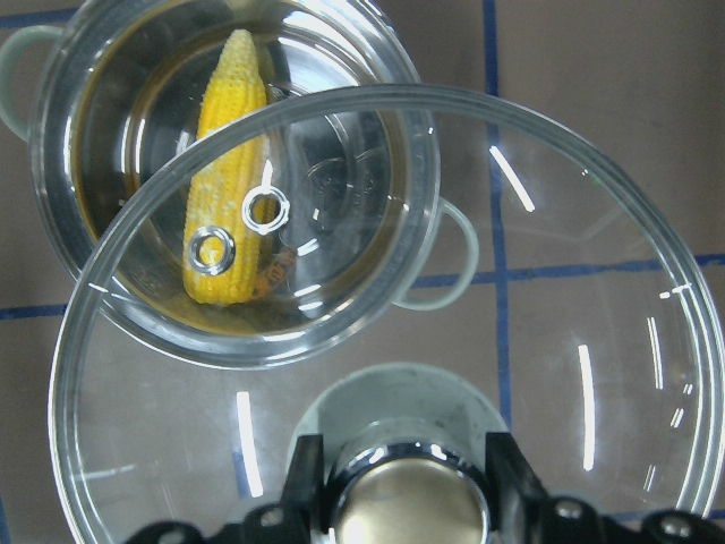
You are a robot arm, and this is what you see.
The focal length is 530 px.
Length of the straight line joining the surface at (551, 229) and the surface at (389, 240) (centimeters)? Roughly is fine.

About 18 cm

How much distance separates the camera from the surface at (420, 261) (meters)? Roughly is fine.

About 0.32 m

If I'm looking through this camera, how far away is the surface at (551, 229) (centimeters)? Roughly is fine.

About 44 cm

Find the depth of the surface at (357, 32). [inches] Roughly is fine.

About 12 in

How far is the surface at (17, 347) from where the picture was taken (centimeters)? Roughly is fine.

About 47 cm

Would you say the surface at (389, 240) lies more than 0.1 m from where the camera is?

Yes

